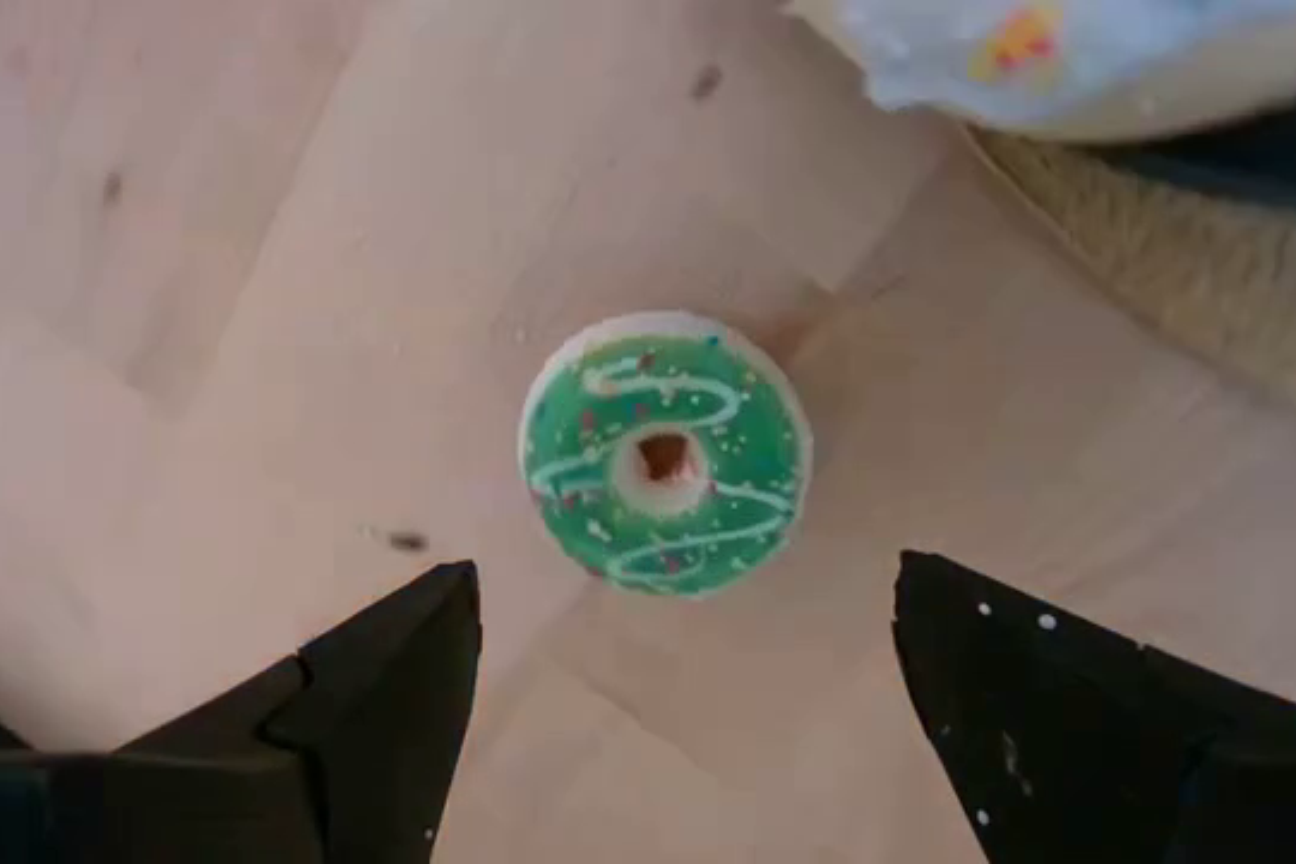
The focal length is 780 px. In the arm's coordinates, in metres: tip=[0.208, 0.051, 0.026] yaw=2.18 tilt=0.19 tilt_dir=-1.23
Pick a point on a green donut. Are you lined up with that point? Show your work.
Green donut: pixel (666, 469)
Going straight down, the gripper lands at: (692, 519)
Gap right in the image ≈ -0.005 m
Gap up in the image ≈ 0.007 m
Image right, in the arm's axes = (cos(yaw), sin(yaw)) = (cos(2.18), sin(2.18)) = (-0.572, 0.820)
Image up, in the arm's axes = (-sin(yaw), cos(yaw)) = (-0.820, -0.572)
Move = gap right × image right + gap up × image up = -0.005 × (-0.572, 0.820) + 0.007 × (-0.820, -0.572) = (-0.003, -0.008) m
Goal = tip + move = (0.208, 0.051) + (-0.003, -0.008) = (0.205, 0.043) m
Length of the move = √((-0.003)² + (-0.008)²) = 0.009 m
Lined up (within 0.02 m)? 0.009 < 0.02, so yes
